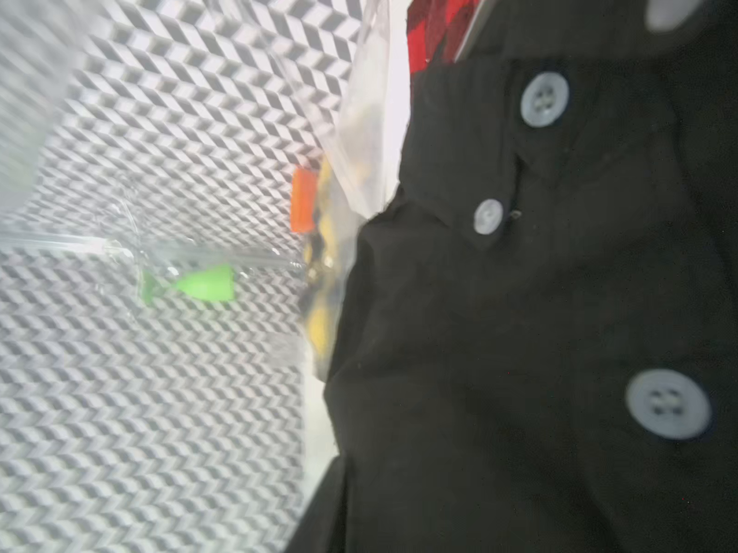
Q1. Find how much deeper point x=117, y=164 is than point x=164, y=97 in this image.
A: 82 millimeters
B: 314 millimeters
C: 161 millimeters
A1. A

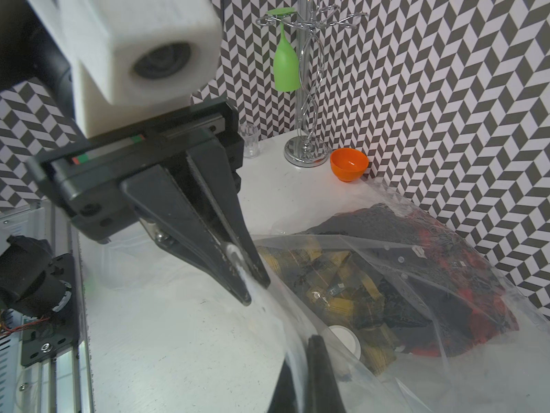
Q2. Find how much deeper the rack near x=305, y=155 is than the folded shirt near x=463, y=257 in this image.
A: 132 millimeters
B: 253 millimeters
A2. B

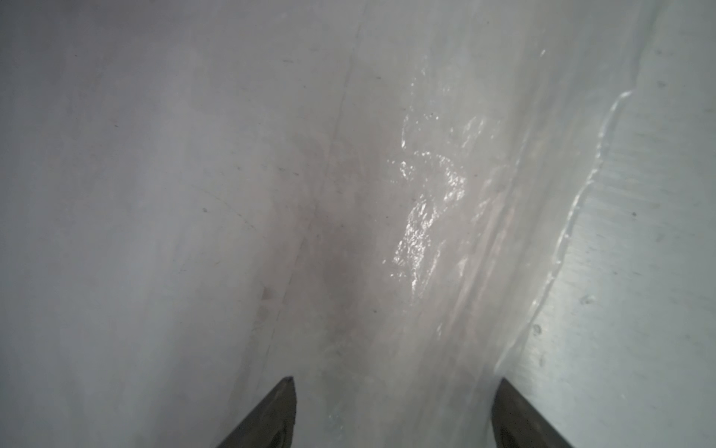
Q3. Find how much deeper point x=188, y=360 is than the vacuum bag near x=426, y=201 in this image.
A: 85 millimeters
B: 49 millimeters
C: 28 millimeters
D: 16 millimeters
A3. C

